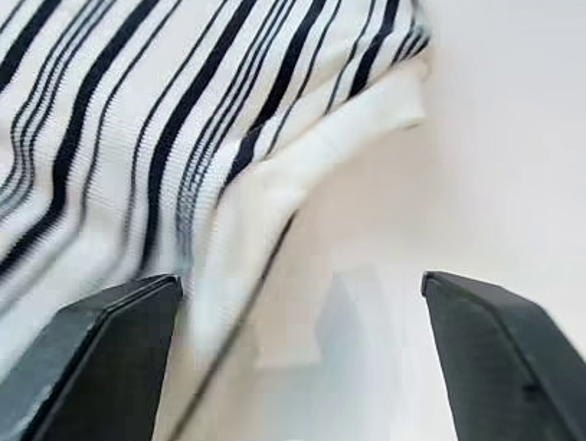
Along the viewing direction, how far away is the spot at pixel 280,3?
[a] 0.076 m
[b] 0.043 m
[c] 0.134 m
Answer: c
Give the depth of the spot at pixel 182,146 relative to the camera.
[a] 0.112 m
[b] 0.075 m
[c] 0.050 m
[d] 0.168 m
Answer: a
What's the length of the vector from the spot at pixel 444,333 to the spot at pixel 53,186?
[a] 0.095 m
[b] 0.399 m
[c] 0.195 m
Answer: a
